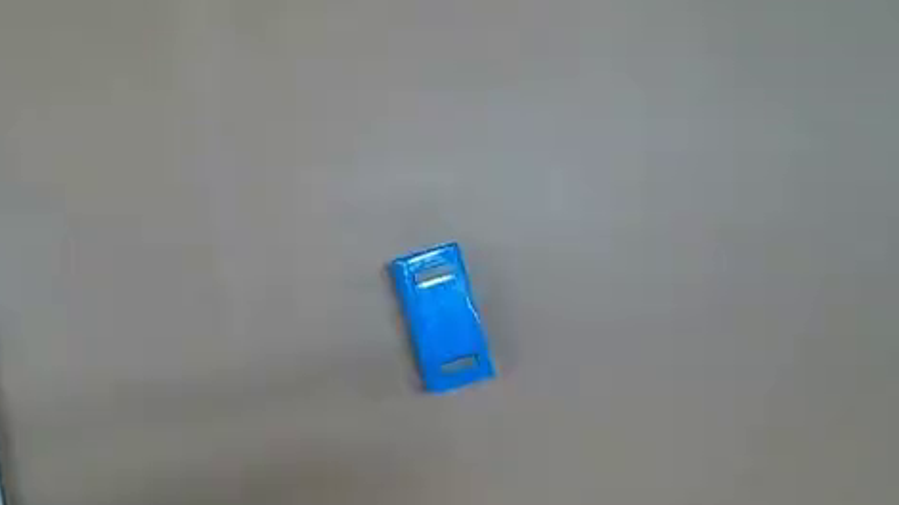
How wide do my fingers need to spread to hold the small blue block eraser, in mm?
approximately 52 millimeters
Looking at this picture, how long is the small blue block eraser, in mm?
approximately 106 millimeters
